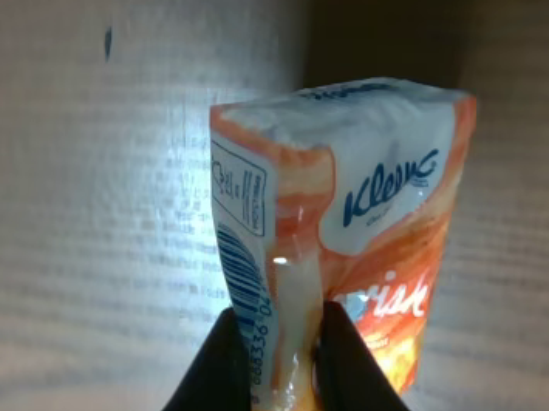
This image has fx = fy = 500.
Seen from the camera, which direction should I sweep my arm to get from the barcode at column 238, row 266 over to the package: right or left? Right.
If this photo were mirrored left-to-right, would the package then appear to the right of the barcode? No.
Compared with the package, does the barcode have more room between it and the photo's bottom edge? No.
